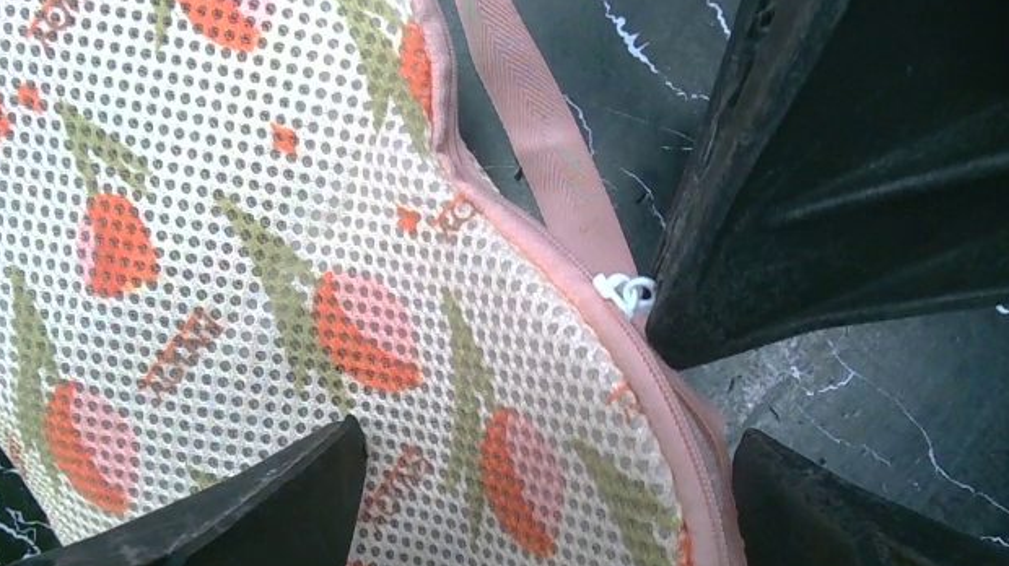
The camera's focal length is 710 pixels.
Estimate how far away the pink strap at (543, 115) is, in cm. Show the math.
Real span ≈ 1.9 cm
Edges: (506, 132), (565, 106)
Span in the image = √((565 - 506)² + (132 - 106)²) = 64 px
Distance = focal length · real span / span in the image = 710 · 1.9 / 64 = 21.1 cm
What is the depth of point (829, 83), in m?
0.090
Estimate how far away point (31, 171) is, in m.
0.146
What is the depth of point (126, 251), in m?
0.146
